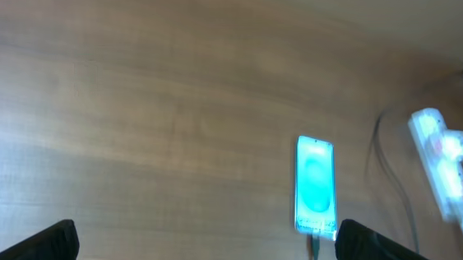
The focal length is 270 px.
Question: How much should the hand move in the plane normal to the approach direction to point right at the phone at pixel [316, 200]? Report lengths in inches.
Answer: To line the gripper up with the phone at pixel [316, 200] in its own frame, it should move 6.4in to the right and 7.5in down.

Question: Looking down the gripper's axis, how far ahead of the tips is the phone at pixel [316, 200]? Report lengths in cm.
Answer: About 25.4cm along the axis.

